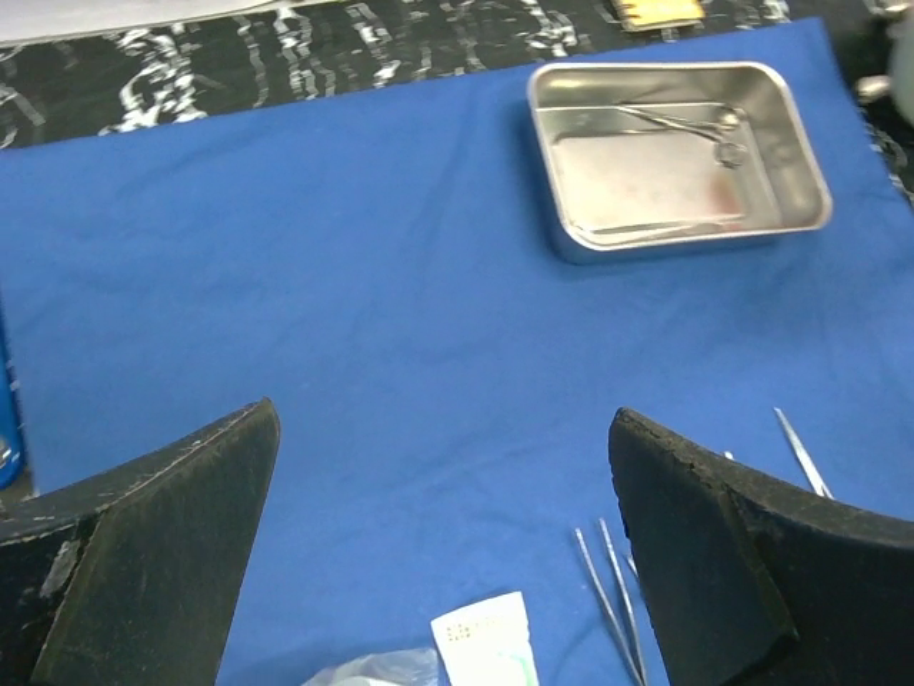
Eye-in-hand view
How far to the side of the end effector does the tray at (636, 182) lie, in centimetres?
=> Right: 15.9 cm.
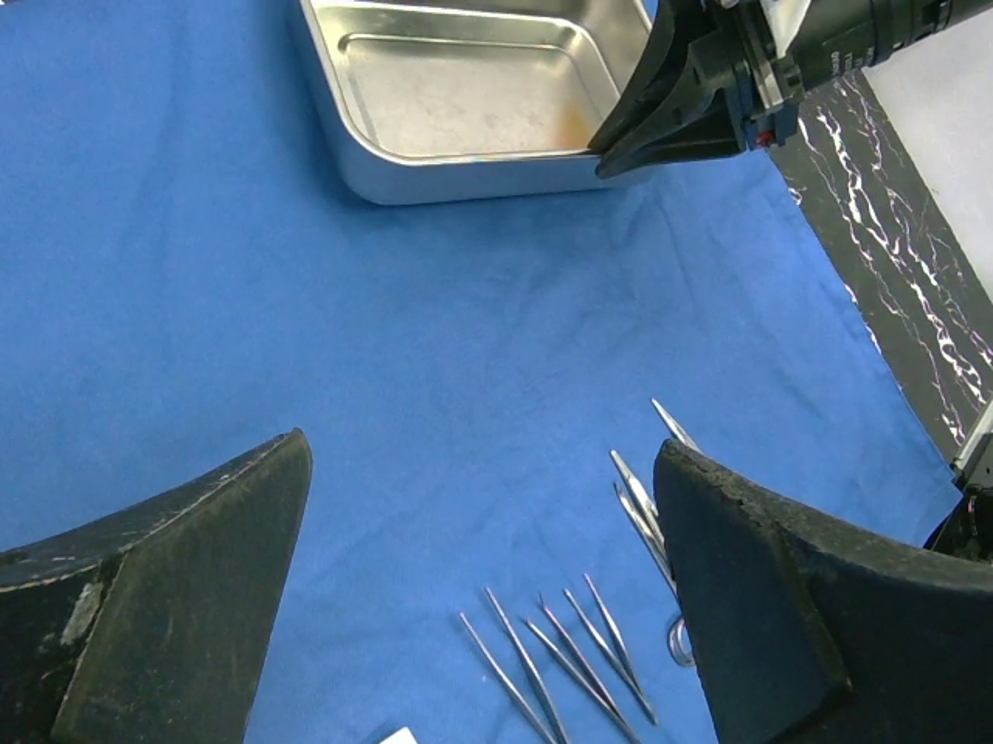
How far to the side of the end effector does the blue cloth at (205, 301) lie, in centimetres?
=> Left: 13.5 cm.
